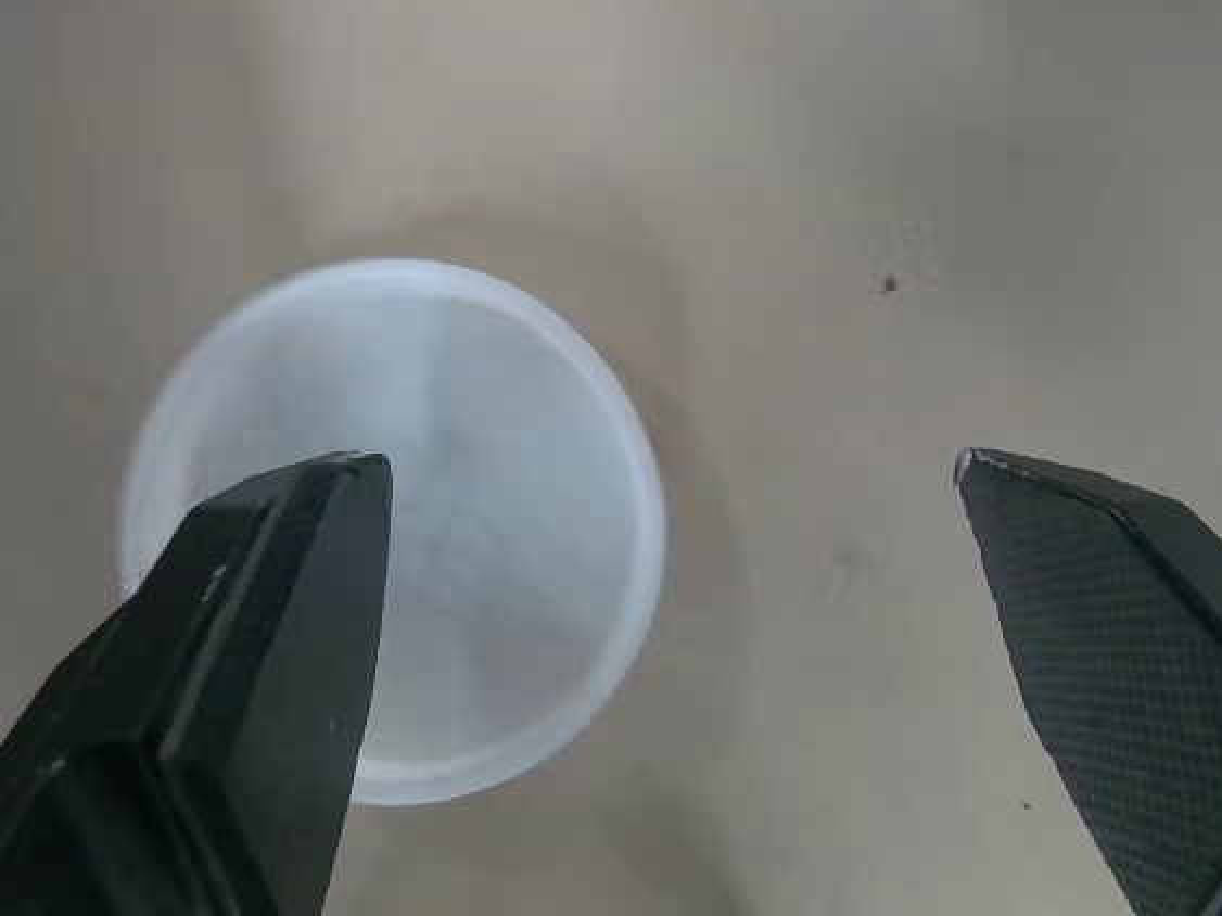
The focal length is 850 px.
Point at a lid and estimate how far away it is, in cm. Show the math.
Location: (439, 524)
Endpoints: (205, 337), (610, 694)
Size in the image = √((610 - 205)² + (694 - 337)²) = 540 px
Real size ≈ 6.9 cm
Distance = focal length · real size / size in the image = 850 · 6.9 / 540 = 10.9 cm
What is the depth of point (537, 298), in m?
0.113
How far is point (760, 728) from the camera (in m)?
0.109
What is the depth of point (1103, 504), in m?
0.075
